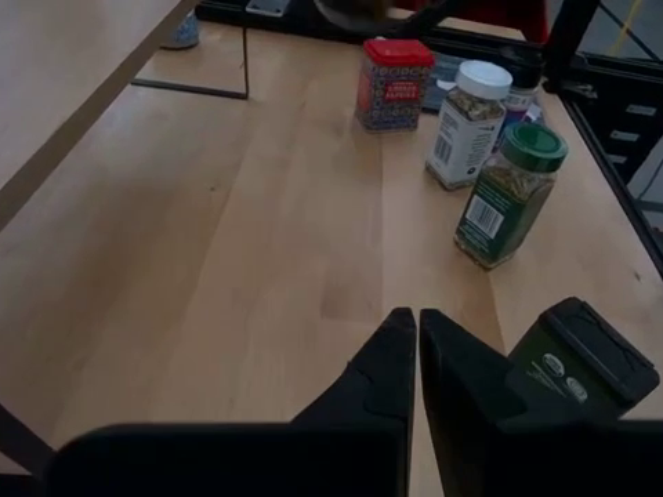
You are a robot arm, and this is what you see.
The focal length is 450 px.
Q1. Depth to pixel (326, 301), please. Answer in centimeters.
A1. 31.5 cm.

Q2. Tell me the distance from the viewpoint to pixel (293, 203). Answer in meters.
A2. 0.384 m.

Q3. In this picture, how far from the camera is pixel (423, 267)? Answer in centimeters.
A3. 34.5 cm.

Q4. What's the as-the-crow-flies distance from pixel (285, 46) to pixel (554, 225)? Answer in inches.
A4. 16.5 in.

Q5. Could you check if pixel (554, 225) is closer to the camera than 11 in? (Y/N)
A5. N.

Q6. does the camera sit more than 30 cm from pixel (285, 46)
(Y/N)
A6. Y.

